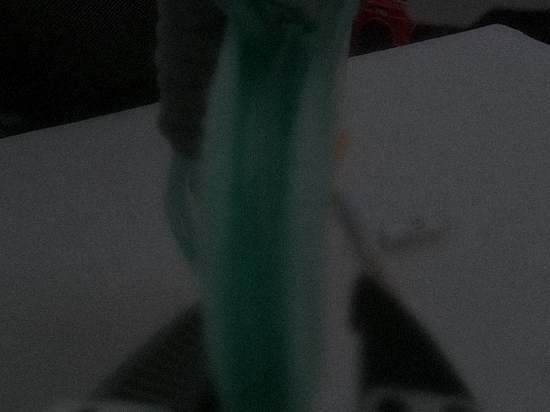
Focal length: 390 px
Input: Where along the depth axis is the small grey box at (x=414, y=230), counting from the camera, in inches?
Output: 12.0
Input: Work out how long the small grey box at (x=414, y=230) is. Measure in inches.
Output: 2.4
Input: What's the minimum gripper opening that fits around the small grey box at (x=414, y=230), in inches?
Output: 0.8
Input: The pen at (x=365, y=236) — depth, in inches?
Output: 12.1
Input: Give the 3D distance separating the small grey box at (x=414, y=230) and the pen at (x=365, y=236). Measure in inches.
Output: 1.5
